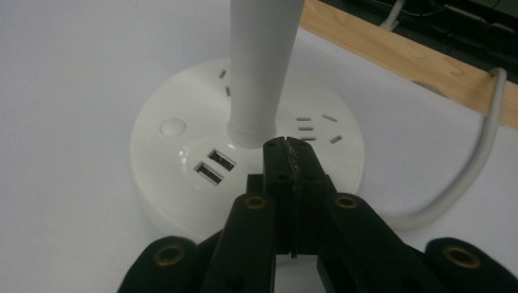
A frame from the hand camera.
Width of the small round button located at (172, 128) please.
Approximately 0.010 m.
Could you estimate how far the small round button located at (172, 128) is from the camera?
The depth is 0.128 m.
